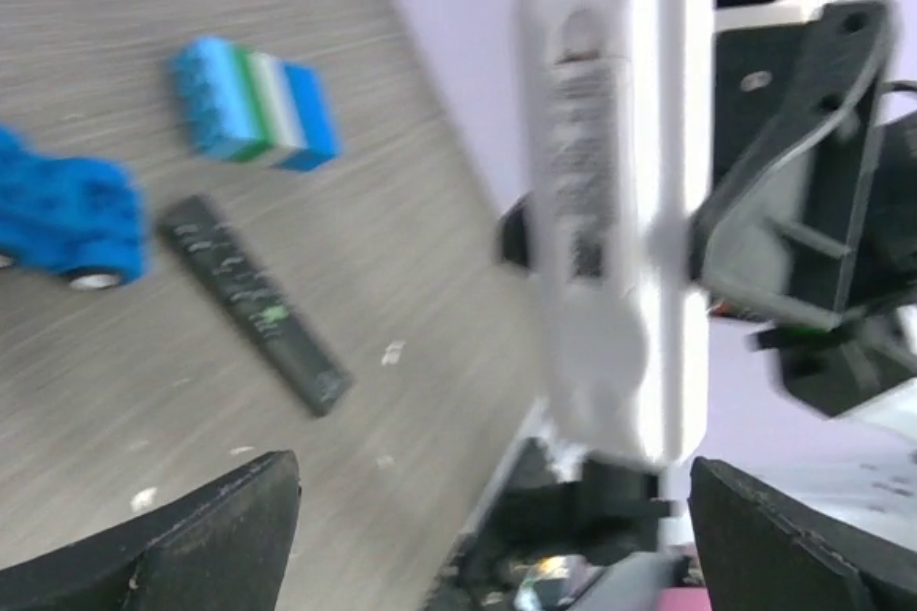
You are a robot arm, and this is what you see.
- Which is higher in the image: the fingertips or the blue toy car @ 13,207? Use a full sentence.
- The blue toy car @ 13,207 is higher in the image.
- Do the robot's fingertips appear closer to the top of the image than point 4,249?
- No.
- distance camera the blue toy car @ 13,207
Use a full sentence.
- The blue toy car @ 13,207 appears at a camera distance of 11.2 inches.
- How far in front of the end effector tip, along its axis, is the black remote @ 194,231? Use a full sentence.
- Projected onto the approach axis, the distance from the fingertips to the black remote comes to 9.3 inches.
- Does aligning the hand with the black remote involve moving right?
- no
